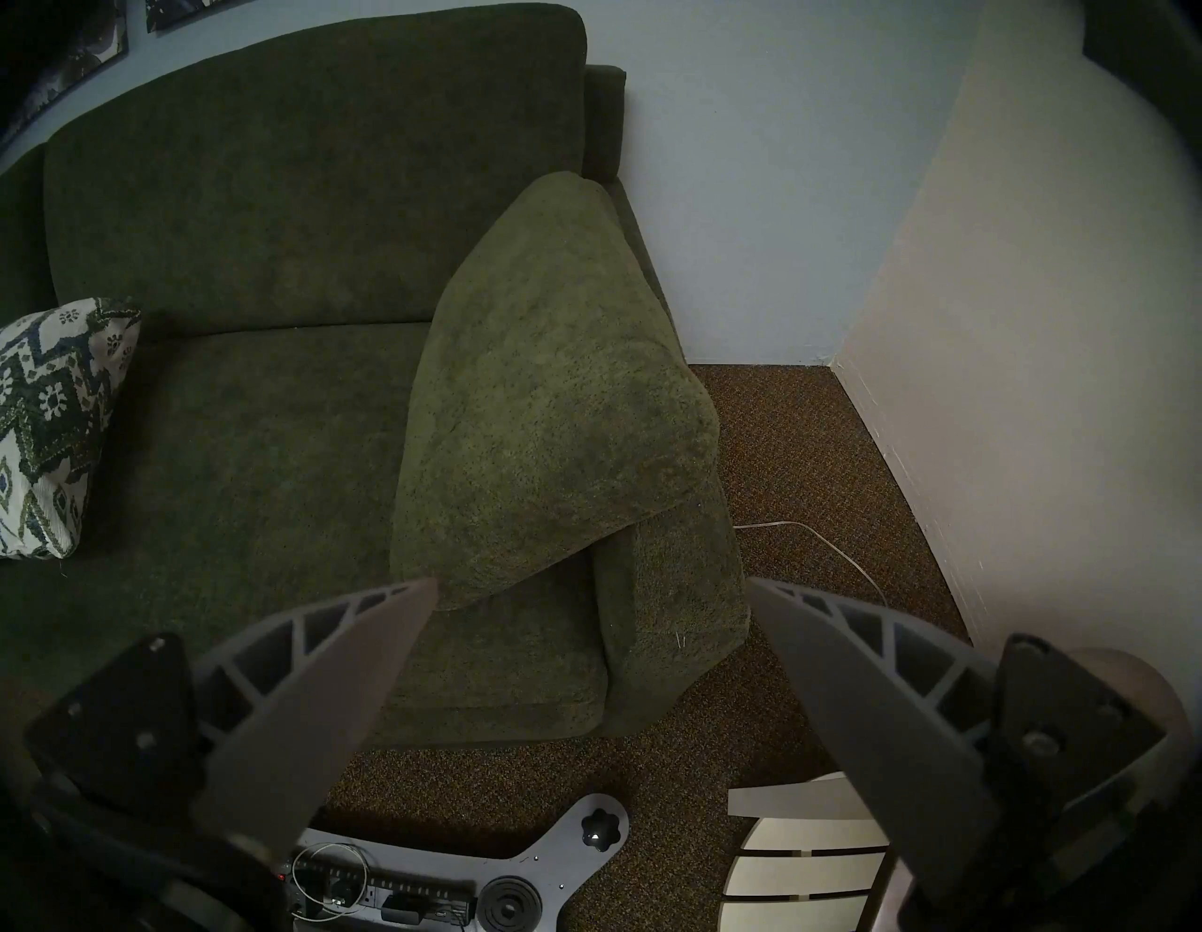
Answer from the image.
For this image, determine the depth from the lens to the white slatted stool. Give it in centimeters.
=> 61.7 centimeters
